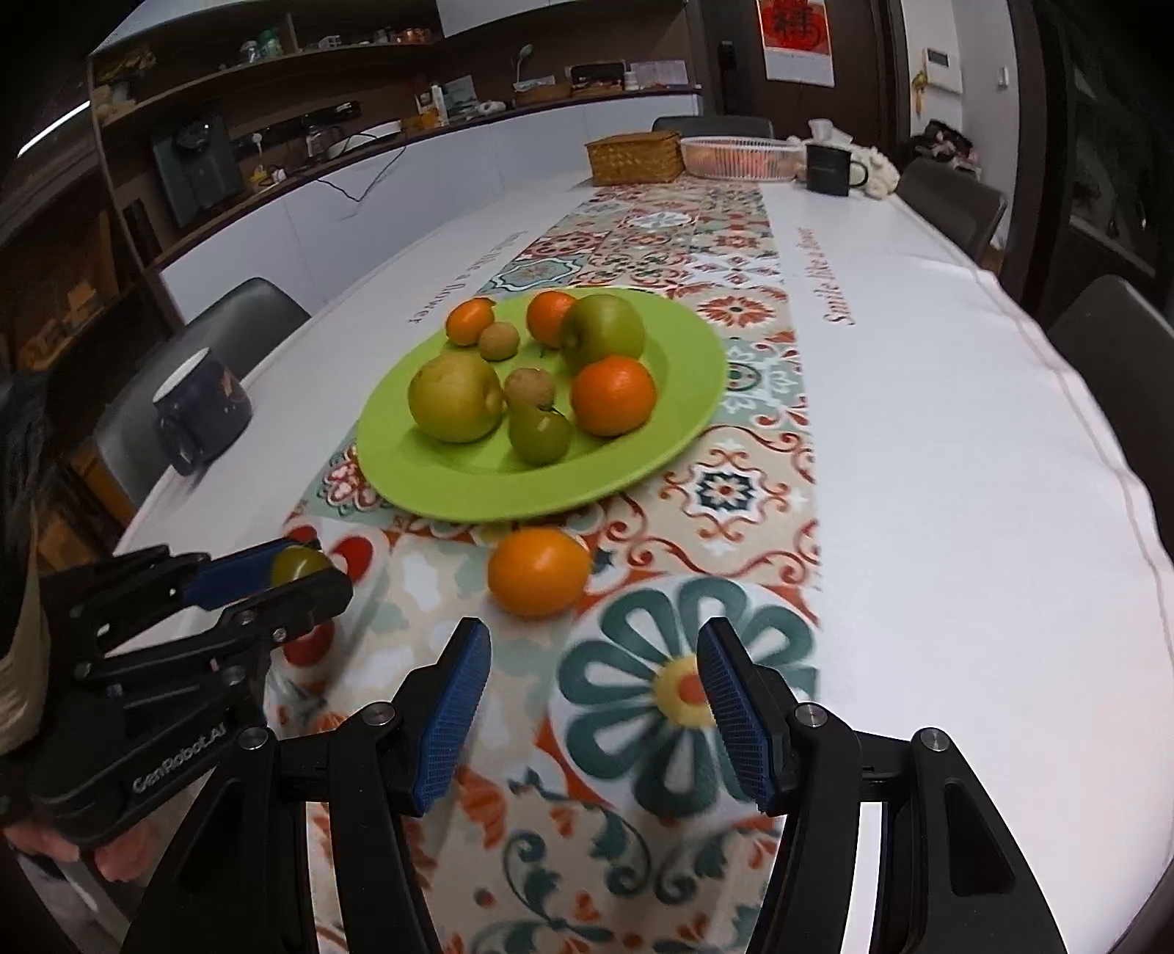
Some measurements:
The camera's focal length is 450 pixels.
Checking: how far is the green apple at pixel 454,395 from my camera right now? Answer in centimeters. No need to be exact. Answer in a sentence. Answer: Measured from the camera, the green apple at pixel 454,395 is 21cm away.
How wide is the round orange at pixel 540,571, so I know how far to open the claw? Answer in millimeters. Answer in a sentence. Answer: Side to side, the width of the round orange at pixel 540,571 is about 35mm.
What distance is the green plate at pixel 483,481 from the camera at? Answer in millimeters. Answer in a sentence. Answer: The camera sees the green plate at pixel 483,481 at a depth of 206mm.
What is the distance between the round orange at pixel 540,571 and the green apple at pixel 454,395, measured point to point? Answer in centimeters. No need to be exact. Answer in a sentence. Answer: From the round orange at pixel 540,571 to the green apple at pixel 454,395 it is 11cm.
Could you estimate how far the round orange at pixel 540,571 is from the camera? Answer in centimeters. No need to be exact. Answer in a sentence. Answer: The distance from the camera to the round orange at pixel 540,571 is 16cm.
